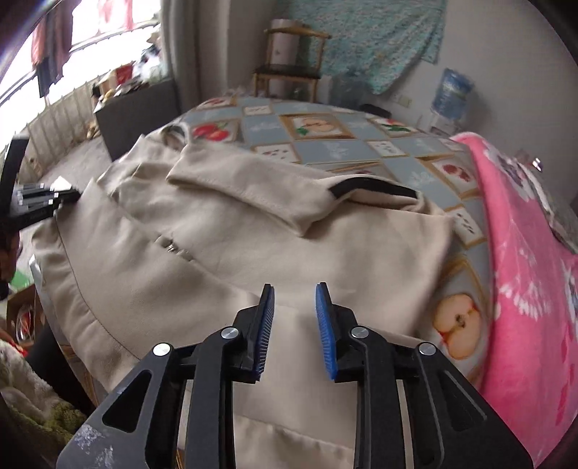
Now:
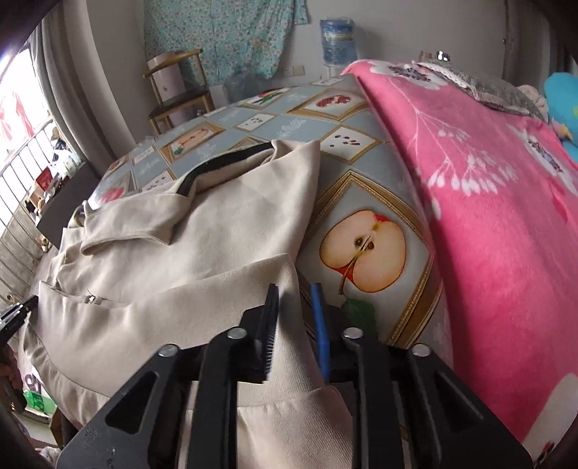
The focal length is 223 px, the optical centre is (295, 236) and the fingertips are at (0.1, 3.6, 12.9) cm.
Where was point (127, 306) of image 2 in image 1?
[240, 288]
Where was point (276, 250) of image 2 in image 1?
[414, 304]
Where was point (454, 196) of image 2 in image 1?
[512, 309]
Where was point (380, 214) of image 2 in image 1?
[474, 303]
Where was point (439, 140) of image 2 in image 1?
[518, 257]
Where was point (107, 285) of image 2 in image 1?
[201, 239]
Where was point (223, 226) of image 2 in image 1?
[369, 252]
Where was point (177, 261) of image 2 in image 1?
[313, 262]
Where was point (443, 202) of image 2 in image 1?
[504, 310]
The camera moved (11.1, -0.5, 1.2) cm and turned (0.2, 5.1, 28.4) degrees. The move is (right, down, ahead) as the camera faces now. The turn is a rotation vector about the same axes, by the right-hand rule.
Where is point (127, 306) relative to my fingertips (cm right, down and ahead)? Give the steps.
Same point in image 1: (240, 288)
Lens distortion: too large to triangulate
Estimated depth ≈ 14.2 cm
Right of the camera ≈ -14.2 cm
Down from the camera ≈ 5.9 cm
Offset = (right, down, depth) - fingertips = (-14.2, 5.9, 14.2) - (0.1, 3.6, 12.9) = (-14.3, 2.3, 1.3) cm
Between the fingers? no
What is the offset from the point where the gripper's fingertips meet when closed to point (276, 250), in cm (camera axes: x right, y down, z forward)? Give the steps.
Same point in image 1: (414, 304)
Lens distortion: too large to triangulate
Estimated depth ≈ 15.4 cm
Right of the camera = (x - centre x) * depth / focal length = (276 - 295) * 15.4 / 223 = -1.3 cm
Down from the camera = (y - centre y) * depth / focal length = (250 - 236) * 15.4 / 223 = 1.0 cm
Offset = (right, down, depth) - fingertips = (-1.3, 1.0, 15.4) - (0.1, 3.6, 12.9) = (-1.4, -2.6, 2.5) cm
Between the fingers? no
